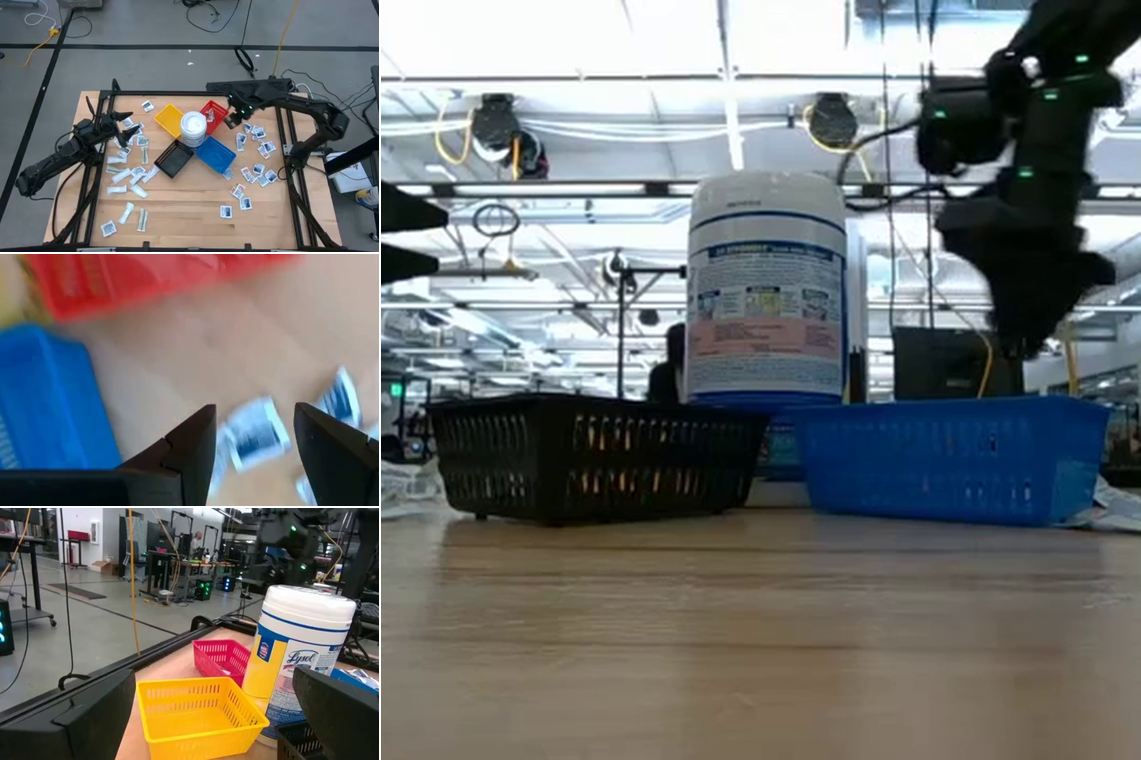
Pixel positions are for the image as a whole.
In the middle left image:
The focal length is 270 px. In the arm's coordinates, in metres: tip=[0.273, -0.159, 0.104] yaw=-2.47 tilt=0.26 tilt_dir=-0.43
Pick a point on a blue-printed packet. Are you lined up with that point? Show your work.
Blue-printed packet: pixel (251, 435)
Going straight down, the gripper lands at: (257, 373)
Error right in the picture ~ -0.004 m
Error up in the picture ~ -0.050 m
Picture right, in the arm's axes = (cos(yaw), sin(yaw)) = (cos(-2.47), sin(-2.47)) = (-0.783, -0.622)
Picture up, in the arm's axes = (-sin(yaw), cos(yaw)) = (0.622, -0.783)
Move = error right * picture right + error up * picture up = -0.004 * (-0.783, -0.622) + (-0.050) * (0.622, -0.783) = (-0.028, 0.042) m
New position = tip + move = (0.273, -0.159) + (-0.028, 0.042) = (0.245, -0.117) m
Length of the move = sqrt((-0.028)**2 + 0.042**2) = 0.050 m
Lined up (within 0.02 m)? 0.050 >= 0.02, so no
